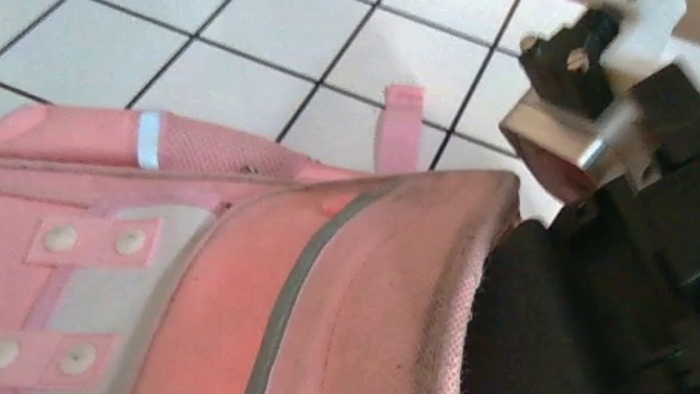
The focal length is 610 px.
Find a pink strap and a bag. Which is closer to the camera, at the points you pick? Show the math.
Pink strap: at (397, 142), depth: about 40.8 cm
Bag: at (114, 308), depth: about 28.3 cm
Comparison: 28.3 < 40.8
Answer: bag
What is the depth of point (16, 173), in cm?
31.3
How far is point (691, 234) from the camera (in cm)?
9.2
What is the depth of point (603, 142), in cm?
15.7
